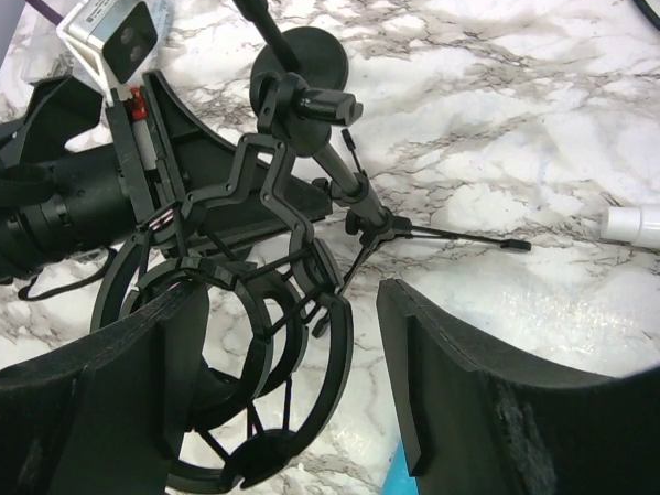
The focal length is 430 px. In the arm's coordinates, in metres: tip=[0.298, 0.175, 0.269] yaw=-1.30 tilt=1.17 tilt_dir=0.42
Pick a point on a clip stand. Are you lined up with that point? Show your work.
Clip stand: at (309, 51)
Spot straight below the gripper: (399, 328)
Offset right in the image ≈ -0.071 m
Offset up in the image ≈ 0.289 m
Image right, in the arm's axes = (cos(yaw), sin(yaw)) = (cos(-1.30), sin(-1.30)) = (0.267, -0.964)
Image up, in the arm's axes = (-sin(yaw), cos(yaw)) = (0.964, 0.267)
Move = offset right * image right + offset up * image up = -0.071 * (0.267, -0.964) + 0.289 * (0.964, 0.267) = (0.260, 0.146) m
New position = tip + move = (0.298, 0.175) + (0.260, 0.146) = (0.558, 0.321) m
Length of the move = sqrt(0.260^2 + 0.146^2) = 0.298 m
Lined up (within 0.02 m)? 0.298 >= 0.02, so no
